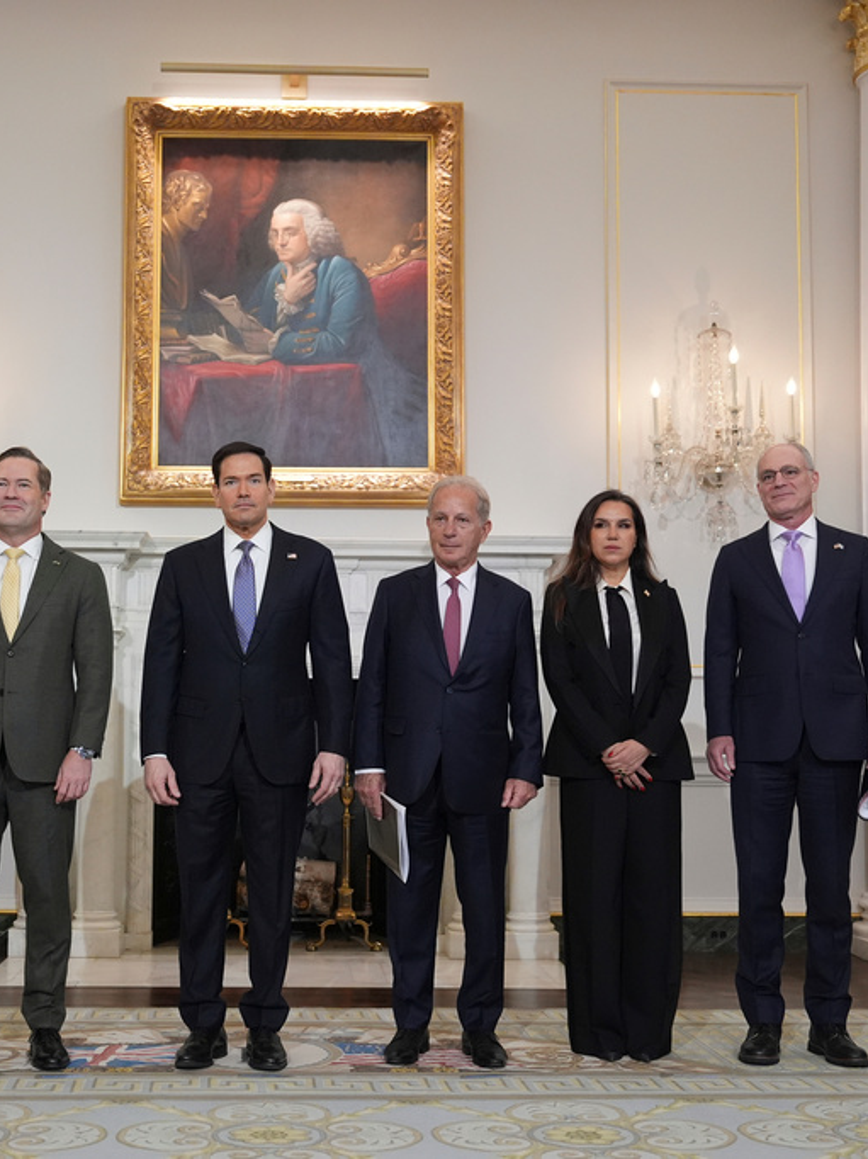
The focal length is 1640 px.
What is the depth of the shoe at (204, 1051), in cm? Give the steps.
Edge pixels: (176, 1052), (228, 1052)
Real span across the view ≈ 15.0 cm
Apparent span = 228 - 176 = 52 px
Distance from the camera = focal length · real span / apparent span = 1640 · 15.0 / 52 = 473.1 cm
